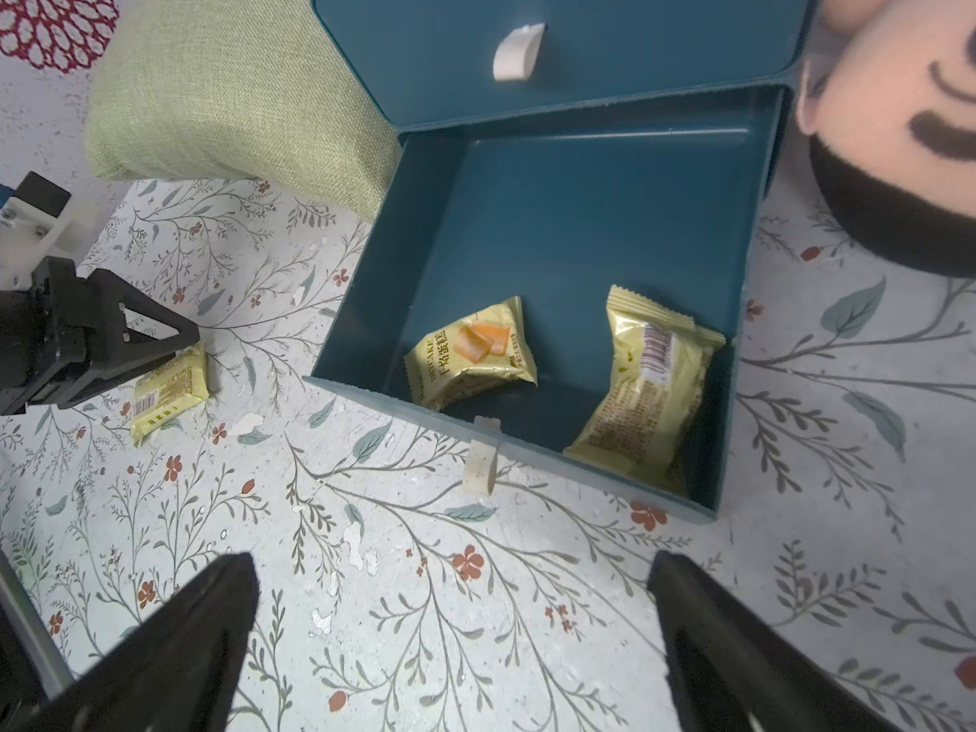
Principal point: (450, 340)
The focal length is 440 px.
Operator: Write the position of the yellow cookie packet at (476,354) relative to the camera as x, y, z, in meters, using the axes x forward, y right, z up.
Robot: [0.230, 0.013, -0.011]
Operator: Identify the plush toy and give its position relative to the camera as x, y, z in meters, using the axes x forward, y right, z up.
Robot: [0.139, 0.156, 0.062]
